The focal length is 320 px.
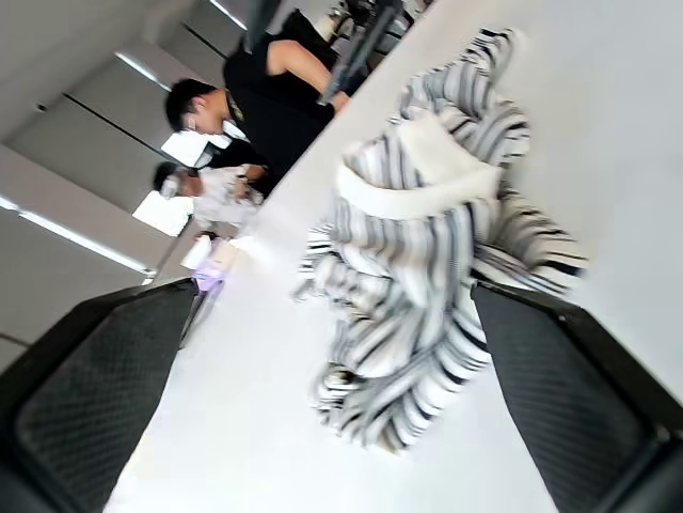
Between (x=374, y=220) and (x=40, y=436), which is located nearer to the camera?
(x=40, y=436)

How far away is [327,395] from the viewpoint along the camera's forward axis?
0.225 m

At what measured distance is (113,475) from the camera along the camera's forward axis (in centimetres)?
6.3

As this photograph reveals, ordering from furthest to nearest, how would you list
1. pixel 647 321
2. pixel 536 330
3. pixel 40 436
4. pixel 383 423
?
pixel 383 423
pixel 647 321
pixel 536 330
pixel 40 436

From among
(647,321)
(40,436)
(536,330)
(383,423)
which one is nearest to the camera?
(40,436)

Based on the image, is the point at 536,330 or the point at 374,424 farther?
the point at 374,424

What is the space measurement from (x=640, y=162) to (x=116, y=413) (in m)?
0.233

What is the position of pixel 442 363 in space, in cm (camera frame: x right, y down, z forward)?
(5.3, 4.8, 17.0)

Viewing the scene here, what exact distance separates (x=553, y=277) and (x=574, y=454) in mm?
116

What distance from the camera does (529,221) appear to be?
7.01 inches

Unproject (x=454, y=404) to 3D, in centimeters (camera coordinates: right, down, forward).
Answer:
(5.6, 6.6, 16.2)

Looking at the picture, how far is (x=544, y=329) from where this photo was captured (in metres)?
0.065

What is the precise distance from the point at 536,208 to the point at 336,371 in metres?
0.161

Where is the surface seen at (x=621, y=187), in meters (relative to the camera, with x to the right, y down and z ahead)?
(0.140, -0.043, 0.161)

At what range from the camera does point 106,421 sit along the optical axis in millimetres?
61

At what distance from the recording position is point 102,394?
61 millimetres

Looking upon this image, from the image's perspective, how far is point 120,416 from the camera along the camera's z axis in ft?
0.214

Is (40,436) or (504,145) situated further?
(504,145)

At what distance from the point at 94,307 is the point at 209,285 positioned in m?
0.855

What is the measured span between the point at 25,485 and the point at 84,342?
0.022 metres

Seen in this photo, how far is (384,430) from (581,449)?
138 millimetres

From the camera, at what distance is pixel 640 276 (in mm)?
135

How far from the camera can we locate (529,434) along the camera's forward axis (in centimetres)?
7.3
